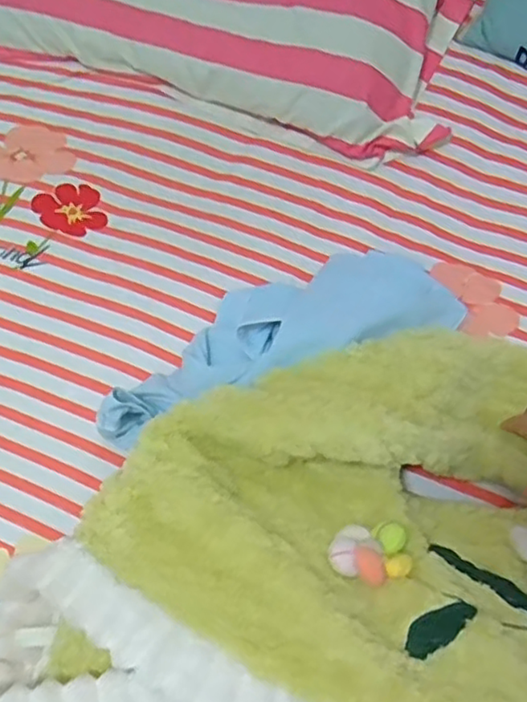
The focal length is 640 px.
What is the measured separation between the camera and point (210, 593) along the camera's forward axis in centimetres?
54.2

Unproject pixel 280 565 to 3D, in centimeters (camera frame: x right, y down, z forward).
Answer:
(1.4, 17.5, 53.6)

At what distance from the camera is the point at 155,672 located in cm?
52.1

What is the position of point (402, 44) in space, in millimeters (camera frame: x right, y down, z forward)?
(184, -404, 811)

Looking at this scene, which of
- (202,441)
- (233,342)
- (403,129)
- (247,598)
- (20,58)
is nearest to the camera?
(247,598)

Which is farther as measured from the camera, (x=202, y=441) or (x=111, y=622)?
(x=202, y=441)

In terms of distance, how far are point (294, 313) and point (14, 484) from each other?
36.7 centimetres

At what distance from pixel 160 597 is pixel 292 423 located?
0.184 meters

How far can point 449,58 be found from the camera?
872mm

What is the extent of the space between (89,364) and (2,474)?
154 millimetres

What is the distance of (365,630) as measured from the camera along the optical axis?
0.515 meters

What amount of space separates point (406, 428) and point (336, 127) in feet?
1.377

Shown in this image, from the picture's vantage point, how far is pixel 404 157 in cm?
81.6

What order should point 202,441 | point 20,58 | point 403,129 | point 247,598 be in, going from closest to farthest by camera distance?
point 247,598 → point 202,441 → point 403,129 → point 20,58

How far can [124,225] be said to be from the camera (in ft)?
2.715

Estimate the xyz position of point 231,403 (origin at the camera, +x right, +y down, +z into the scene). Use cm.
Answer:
(-2.9, 4.7, 59.1)

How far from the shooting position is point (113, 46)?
2.831ft

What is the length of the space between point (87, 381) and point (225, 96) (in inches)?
16.79

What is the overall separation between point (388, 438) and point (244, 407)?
136 mm

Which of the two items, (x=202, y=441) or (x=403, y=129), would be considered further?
(x=403, y=129)

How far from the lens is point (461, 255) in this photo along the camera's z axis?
79.1cm

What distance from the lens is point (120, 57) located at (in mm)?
866

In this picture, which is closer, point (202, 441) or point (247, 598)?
point (247, 598)
